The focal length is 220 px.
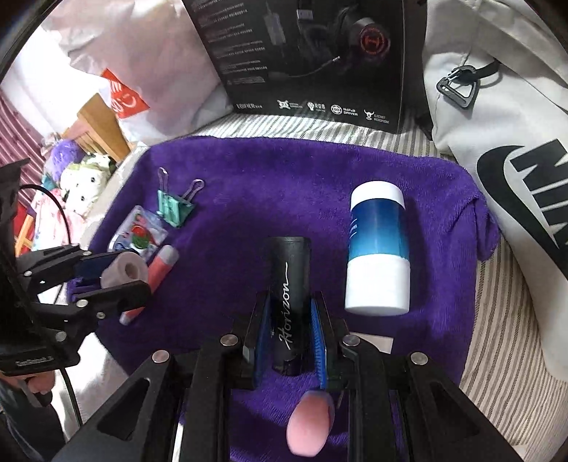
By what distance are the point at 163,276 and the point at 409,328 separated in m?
0.189

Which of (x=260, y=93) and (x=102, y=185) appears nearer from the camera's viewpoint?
(x=260, y=93)

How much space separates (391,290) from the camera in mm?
95

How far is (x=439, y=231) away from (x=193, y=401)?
15.4 centimetres

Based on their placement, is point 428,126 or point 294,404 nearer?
point 294,404

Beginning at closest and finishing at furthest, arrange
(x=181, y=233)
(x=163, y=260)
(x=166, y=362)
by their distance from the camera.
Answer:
(x=166, y=362) < (x=163, y=260) < (x=181, y=233)

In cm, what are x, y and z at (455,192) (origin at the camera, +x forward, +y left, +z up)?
(11.0, -10.7, 2.6)

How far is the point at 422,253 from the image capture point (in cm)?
12.7

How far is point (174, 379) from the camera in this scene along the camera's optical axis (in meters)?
0.060

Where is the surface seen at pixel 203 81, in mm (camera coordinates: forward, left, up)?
(226, 102, 189)

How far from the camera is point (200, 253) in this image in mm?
174

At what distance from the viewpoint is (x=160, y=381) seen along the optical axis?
0.050 m

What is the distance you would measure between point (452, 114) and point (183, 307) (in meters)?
0.261

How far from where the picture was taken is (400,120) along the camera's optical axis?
182 millimetres

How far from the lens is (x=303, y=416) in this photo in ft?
0.250

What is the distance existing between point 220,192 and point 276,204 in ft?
0.199

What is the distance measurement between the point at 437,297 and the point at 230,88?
0.298m

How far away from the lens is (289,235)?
16.1 cm

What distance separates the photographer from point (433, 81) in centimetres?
12.2

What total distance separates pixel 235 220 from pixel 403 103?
18.7cm

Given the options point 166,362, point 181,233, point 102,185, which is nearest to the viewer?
point 166,362

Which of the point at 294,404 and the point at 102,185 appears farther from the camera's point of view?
the point at 102,185

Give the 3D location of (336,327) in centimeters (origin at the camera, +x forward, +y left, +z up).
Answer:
(8.6, -2.2, -4.0)
